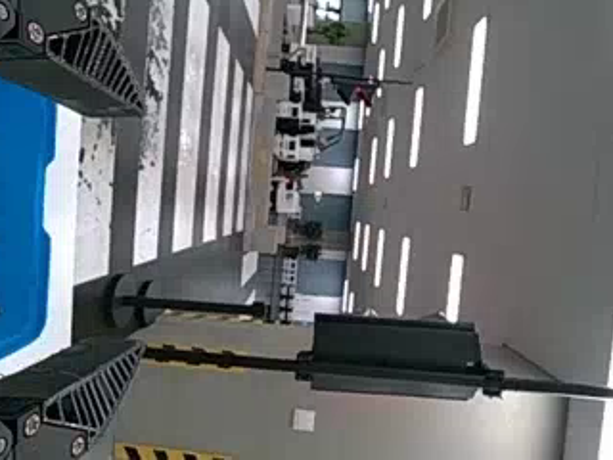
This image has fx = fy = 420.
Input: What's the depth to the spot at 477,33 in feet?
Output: 14.6 ft
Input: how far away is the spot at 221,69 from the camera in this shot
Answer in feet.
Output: 14.4 ft
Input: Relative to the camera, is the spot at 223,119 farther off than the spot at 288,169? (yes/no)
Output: no
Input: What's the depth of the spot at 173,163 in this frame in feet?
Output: 10.5 ft
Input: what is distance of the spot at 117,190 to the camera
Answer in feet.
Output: 7.6 ft
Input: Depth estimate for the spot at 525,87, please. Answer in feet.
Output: 11.0 ft
